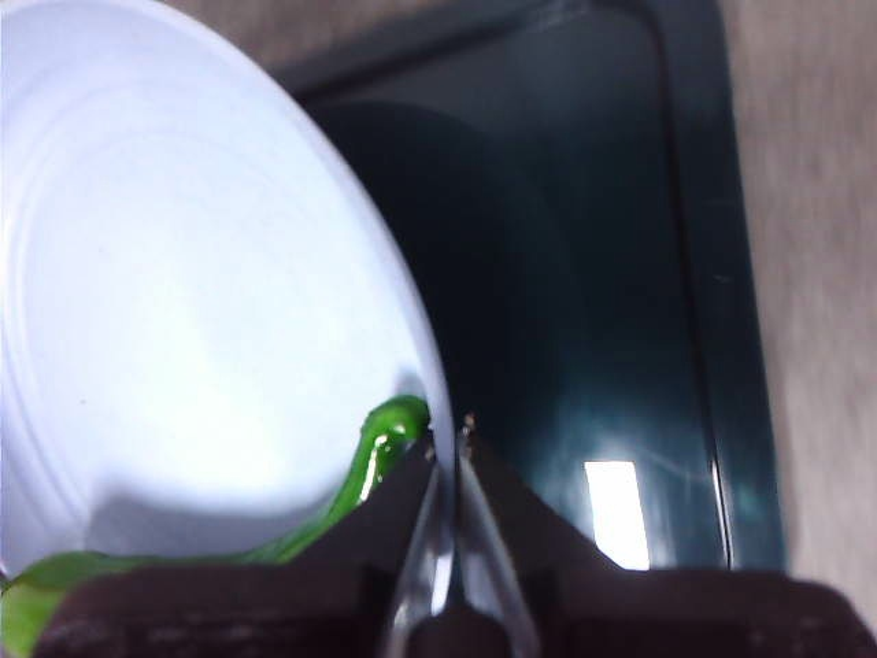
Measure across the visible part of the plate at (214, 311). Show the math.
True size ≈ 13.3 cm
Opposite edges: (225, 41), (225, 550)
Apparent size = 550 - 41 = 509 px
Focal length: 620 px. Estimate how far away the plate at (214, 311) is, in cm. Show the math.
Depth = focal length · true size / apparent size = 620 · 13.3 / 509 = 16.2 cm
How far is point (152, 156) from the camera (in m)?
0.155
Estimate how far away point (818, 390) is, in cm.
13.8
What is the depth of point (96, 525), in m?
0.195
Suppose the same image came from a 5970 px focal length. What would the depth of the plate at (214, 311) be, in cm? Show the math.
Depth = focal length · true size / apparent size = 5970 · 13.3 / 509 = 156.0 cm
